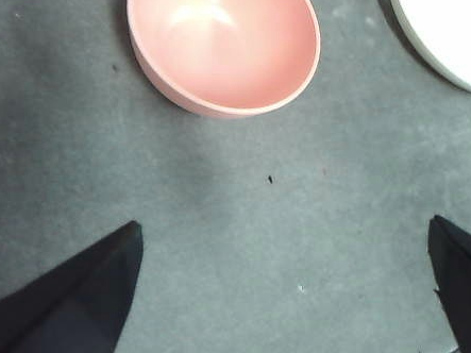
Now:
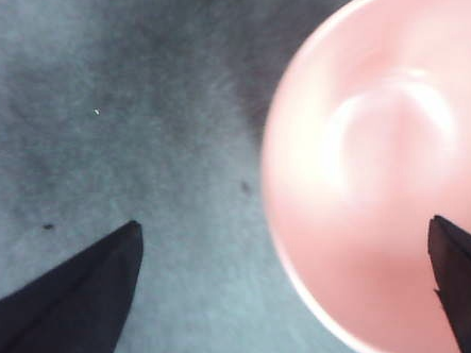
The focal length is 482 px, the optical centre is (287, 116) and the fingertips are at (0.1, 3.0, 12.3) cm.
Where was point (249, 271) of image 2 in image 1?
[117, 116]
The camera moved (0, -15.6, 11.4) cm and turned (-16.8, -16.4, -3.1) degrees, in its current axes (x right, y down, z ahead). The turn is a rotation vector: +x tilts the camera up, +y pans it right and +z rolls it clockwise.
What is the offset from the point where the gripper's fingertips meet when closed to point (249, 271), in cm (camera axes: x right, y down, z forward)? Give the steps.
Same point in image 1: (117, 116)
Lens distortion: small
With the camera's turn undone = (117, 116) rotated by (16.8, 16.4, 3.1) degrees = (262, -32)
Parallax in y = -32 − 271 = -303 px
Pixels from centre = -32 − 116 = -148 px
Depth = (focal length × move down − pixels from centre × move ahead) ÷ parallax = (482 × (-15.6) − (-148) × 11.4) ÷ (-303) = (-7519.2 − (-1687.2)) ÷ (-303) = -5832 ÷ (-303) = 19.2 cm
Right of the camera = (x − centre x) × depth ÷ focal length = (249 − 287) × 19.2 ÷ 482 = -1.5 cm
Down from the camera = (y − centre y) × depth ÷ focal length = (271 − 116) × 19.2 ÷ 482 = 6.2 cm
From the fingertips = (right, down, depth) − fingertips = (-1.5, 6.2, 19.2) − (0.1, 3.0, 12.3) = (-1.6, 3.2, 6.9) cm
Would closing now pinch that exact spot? no
